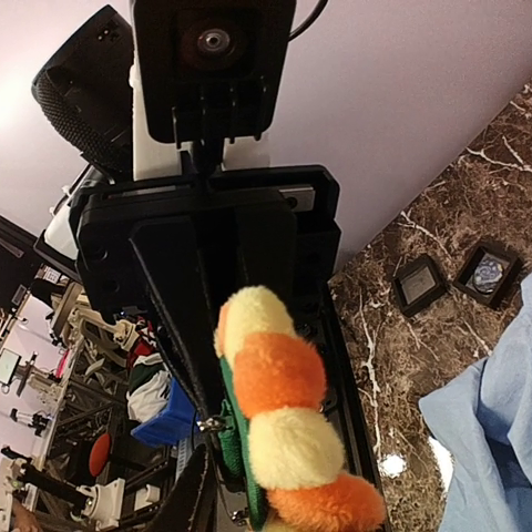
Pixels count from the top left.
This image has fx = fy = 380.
The left/right gap between the gripper fingers and the light blue garment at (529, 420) measures 204mm right.
Counting only the direction the gripper points, the light blue garment is ahead of the jaw tips by 86mm.
